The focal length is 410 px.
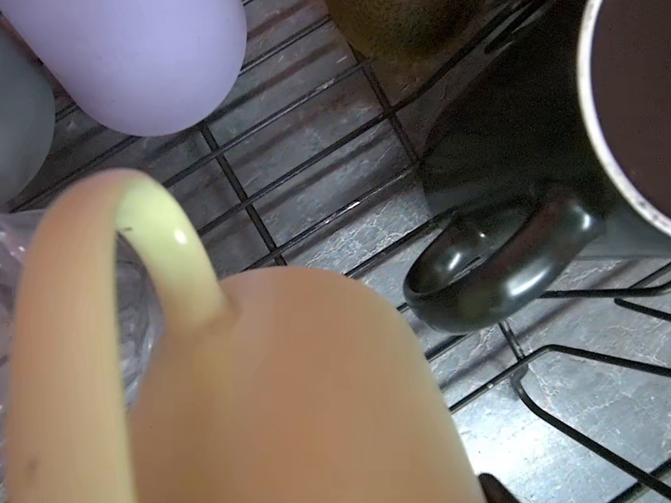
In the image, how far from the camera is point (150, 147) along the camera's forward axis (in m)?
0.205

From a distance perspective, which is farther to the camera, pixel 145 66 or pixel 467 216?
pixel 467 216

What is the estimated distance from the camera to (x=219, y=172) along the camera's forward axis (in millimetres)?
210

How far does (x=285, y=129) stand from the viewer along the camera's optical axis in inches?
8.53

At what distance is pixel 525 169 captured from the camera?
127 millimetres

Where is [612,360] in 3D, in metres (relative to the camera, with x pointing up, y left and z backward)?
(-0.055, -0.146, -0.239)

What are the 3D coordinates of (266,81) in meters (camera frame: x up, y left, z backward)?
(0.083, 0.037, -0.216)

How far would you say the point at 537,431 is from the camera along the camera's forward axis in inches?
9.12

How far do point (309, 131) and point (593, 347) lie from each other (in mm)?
185

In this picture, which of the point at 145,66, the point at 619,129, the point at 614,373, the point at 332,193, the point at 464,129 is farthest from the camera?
the point at 614,373

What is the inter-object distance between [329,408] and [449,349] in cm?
16.8

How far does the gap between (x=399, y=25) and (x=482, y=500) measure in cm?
16.0

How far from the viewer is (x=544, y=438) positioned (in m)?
0.232

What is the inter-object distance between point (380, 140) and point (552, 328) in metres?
0.131

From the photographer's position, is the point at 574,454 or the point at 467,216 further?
the point at 574,454

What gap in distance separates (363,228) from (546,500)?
167 mm

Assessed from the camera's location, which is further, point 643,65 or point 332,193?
point 332,193

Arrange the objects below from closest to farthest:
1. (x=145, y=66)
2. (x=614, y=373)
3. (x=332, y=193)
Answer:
(x=145, y=66) < (x=332, y=193) < (x=614, y=373)

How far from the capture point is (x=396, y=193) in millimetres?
224

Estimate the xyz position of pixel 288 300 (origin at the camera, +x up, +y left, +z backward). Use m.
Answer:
(-0.010, 0.011, -0.090)

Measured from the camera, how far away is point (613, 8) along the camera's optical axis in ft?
0.347

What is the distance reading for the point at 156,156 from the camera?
20.6 centimetres

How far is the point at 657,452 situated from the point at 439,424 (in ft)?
0.763
